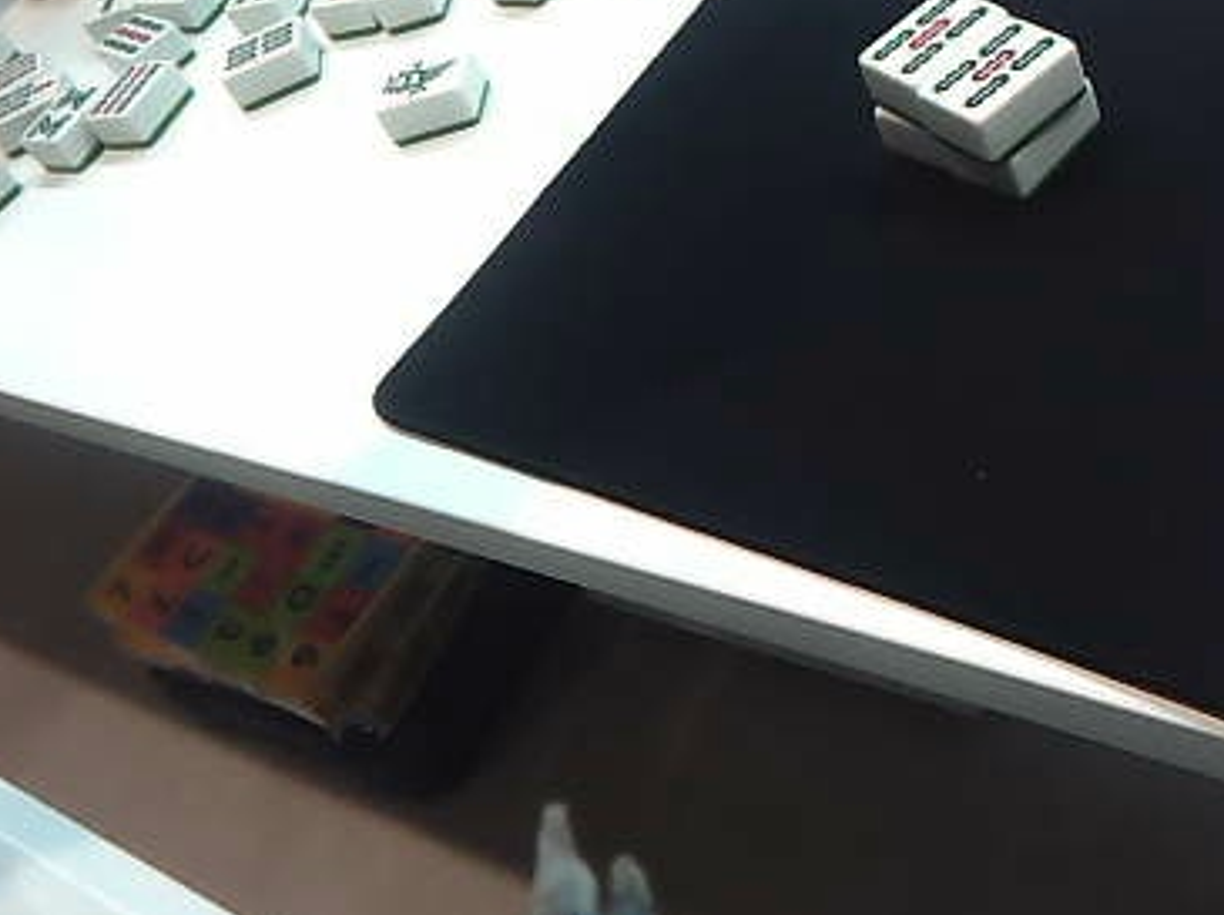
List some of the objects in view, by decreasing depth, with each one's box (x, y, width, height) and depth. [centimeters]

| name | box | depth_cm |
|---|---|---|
| white mahjong tile | [97, 13, 97, 51] | 83.8 |
| white mahjong tile | [20, 87, 84, 87] | 78.0 |
| white mahjong tile | [87, 60, 104, 87] | 77.7 |
| white mahjong tile | [221, 17, 101, 94] | 75.1 |
| white mahjong tile | [376, 54, 114, 90] | 66.9 |
| white mahjong tile | [872, 84, 228, 114] | 50.2 |

